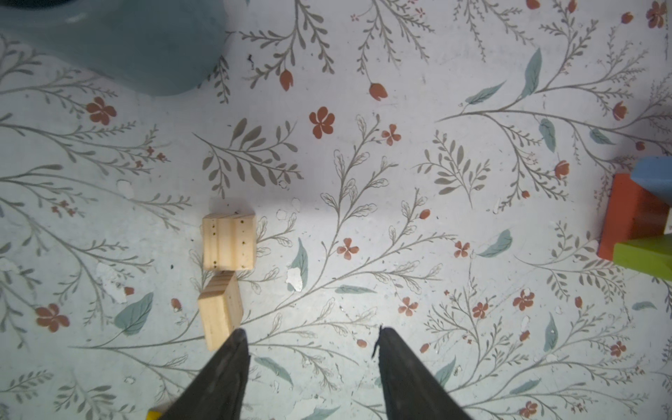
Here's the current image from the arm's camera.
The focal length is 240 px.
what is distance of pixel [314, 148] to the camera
Maybe 15.0 centimeters.
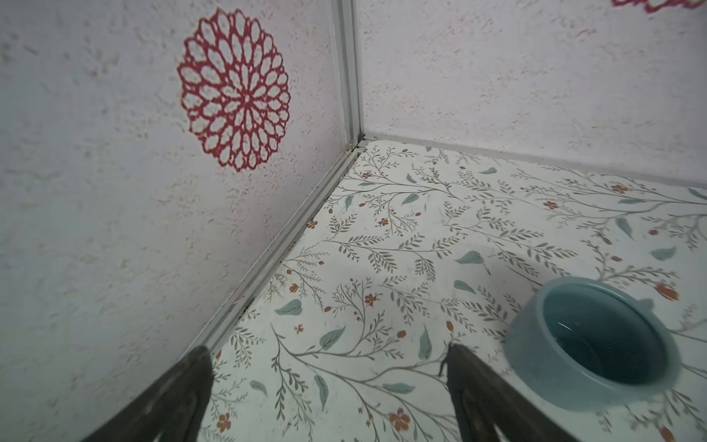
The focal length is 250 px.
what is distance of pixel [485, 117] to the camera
Maybe 42.6 centimeters.
